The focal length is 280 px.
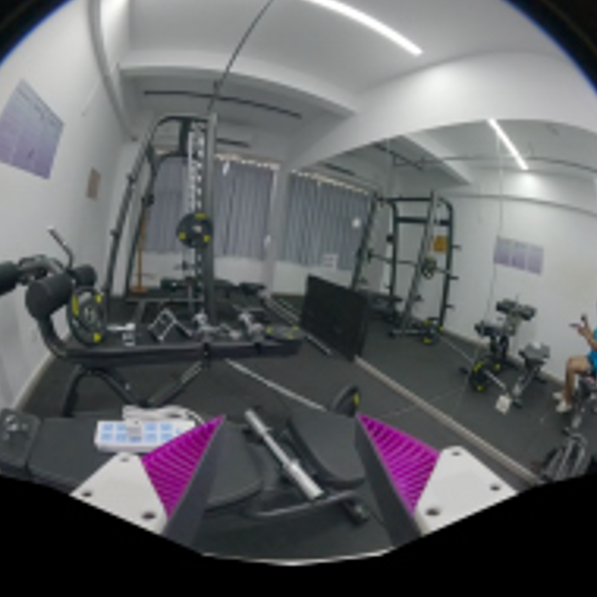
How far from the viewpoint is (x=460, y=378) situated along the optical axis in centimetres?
259.9

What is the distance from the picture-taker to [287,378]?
7.280 ft

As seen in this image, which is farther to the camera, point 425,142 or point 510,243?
point 510,243

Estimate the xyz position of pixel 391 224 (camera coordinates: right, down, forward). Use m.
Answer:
(1.942, -1.568, 5.415)

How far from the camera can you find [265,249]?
5127 mm

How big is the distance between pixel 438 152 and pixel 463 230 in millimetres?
1755

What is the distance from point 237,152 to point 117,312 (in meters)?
3.16

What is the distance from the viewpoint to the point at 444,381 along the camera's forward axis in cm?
249.7

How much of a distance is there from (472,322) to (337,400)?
4262 millimetres

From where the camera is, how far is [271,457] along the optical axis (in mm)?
716

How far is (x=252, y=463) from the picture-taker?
61.6 centimetres

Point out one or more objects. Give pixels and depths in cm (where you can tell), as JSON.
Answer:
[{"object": "gym floor", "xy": [318, 375], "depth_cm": 236.4}, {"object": "cable machine", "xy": [199, 230]}, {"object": "power rack", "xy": [413, 274]}, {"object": "person", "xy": [595, 350]}]

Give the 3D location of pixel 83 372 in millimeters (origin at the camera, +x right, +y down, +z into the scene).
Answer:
(-1014, 329, 957)

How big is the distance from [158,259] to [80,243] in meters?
2.10

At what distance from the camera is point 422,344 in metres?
3.67

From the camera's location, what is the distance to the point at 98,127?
1.76 m

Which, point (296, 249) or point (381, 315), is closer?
point (381, 315)

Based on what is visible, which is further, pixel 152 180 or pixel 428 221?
pixel 428 221
